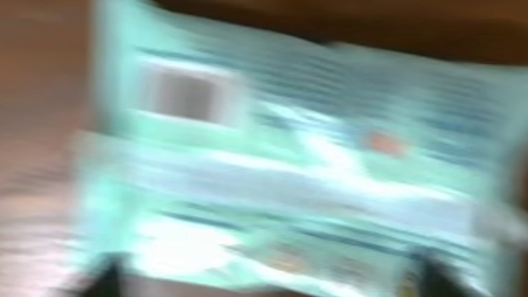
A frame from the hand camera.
> Looking at the picture, what's the actual width of the barcode, in centimeters?
1.4 cm
> Along its longest axis, how long is the barcode?
(A) 2.5 cm (B) 3.7 cm
A
